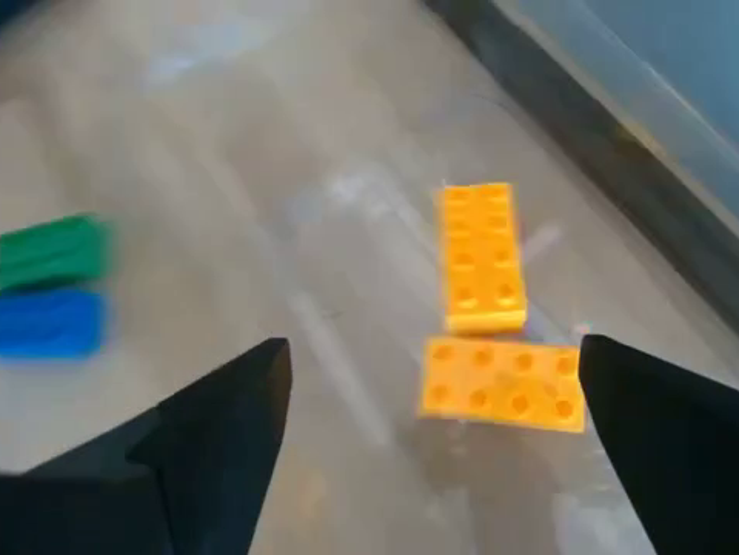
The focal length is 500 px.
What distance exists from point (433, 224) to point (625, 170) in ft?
0.31

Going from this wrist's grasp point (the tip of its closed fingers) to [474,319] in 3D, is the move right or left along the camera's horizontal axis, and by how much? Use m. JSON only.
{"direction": "right", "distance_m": 0.027}

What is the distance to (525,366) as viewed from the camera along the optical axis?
19.3cm

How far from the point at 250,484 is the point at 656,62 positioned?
0.27m

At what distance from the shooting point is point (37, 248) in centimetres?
27.2

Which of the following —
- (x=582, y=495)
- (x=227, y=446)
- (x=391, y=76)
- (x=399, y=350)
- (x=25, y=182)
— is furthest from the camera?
(x=25, y=182)

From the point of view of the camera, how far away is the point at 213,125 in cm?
29.7

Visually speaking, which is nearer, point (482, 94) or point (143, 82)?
point (482, 94)

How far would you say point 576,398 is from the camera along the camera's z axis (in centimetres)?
18.3

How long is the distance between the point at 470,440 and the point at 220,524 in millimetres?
163

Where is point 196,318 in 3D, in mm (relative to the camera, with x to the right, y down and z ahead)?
(-90, 21, 265)

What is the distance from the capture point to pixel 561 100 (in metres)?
0.24

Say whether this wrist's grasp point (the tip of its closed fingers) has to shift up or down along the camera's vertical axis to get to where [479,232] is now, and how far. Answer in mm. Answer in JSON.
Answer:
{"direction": "up", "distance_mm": 37}

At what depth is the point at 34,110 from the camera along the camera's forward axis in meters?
0.33

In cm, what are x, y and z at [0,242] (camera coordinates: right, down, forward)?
(-20.1, -1.9, 27.9)

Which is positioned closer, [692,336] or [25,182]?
[692,336]

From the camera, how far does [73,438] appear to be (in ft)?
0.86

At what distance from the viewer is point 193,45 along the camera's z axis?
1.041ft

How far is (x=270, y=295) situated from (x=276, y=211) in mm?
46

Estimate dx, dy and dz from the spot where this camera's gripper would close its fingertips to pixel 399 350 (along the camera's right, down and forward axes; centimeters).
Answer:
(-0.1, 1.7, 12.7)

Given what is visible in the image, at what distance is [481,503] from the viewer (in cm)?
21.0

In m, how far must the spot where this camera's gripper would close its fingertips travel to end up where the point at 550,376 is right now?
0.10

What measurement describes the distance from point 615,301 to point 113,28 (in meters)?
0.35

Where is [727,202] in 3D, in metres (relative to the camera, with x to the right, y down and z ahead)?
(0.155, -0.032, 0.206)

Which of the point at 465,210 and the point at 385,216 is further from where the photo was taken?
the point at 385,216

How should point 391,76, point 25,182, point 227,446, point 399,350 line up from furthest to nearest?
point 25,182 > point 391,76 > point 399,350 > point 227,446

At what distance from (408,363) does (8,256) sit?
0.729 feet
